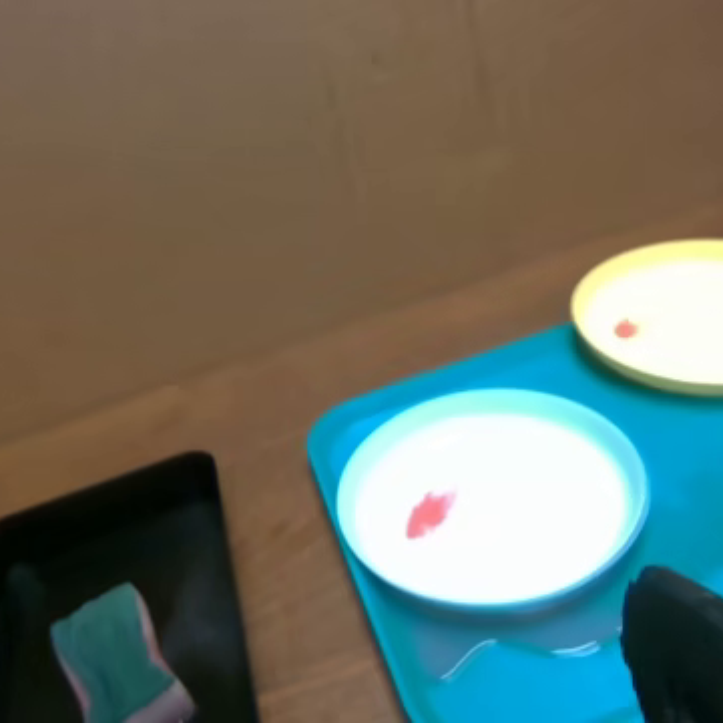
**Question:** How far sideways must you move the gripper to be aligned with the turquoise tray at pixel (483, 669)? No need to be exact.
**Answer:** Right by 9 cm

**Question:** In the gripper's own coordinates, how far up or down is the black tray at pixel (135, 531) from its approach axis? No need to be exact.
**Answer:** Down by 25 cm

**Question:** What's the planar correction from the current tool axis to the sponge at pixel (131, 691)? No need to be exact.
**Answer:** Left by 9 cm, down by 23 cm

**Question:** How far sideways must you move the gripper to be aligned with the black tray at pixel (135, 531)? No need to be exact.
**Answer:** Left by 13 cm

